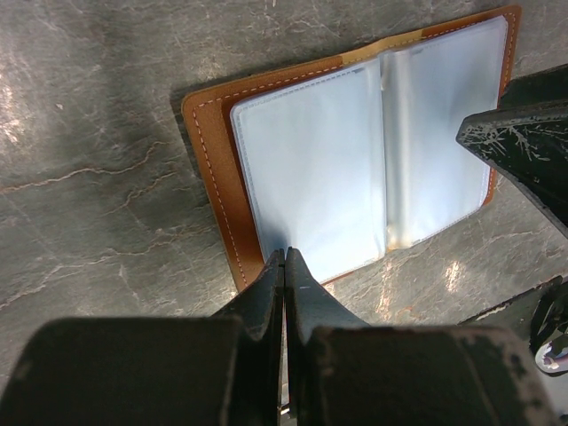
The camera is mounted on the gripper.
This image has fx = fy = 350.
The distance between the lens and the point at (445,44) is 5.6in.
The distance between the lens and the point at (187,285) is 5.6in.
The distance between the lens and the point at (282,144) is 5.1in.
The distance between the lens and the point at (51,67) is 3.7in.
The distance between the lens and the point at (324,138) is 5.4in.
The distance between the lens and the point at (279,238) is 5.8in.
